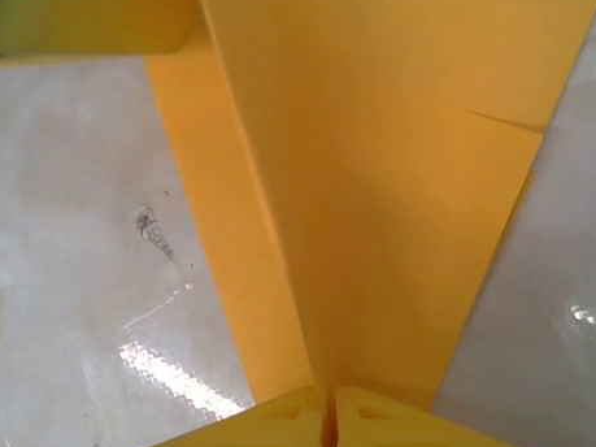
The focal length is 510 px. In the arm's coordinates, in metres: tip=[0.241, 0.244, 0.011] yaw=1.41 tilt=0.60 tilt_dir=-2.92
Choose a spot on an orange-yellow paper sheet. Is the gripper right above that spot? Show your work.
Orange-yellow paper sheet: pixel (397, 39)
Spot straight below the gripper: (338, 404)
Error right in the picture ≈ 0.013 m
Error up in the picture ≈ 0.069 m
Picture right, in the arm's axes = (cos(yaw), sin(yaw)) = (cos(1.41), sin(1.41)) = (0.160, 0.987)
Picture up, in the arm's axes = (-sin(yaw), cos(yaw)) = (-0.987, 0.160)
Move = error right · picture right + error up · picture up = 0.013 · (0.160, 0.987) + 0.069 · (-0.987, 0.160) = (-0.066, 0.024) m
Target = tip + move = (0.241, 0.244) + (-0.066, 0.024) = (0.175, 0.268) m
Length of the move = √((-0.066)² + 0.024²) = 0.070 m
Lined up (within 0.02 m)? 0.070 ≥ 0.02, so no
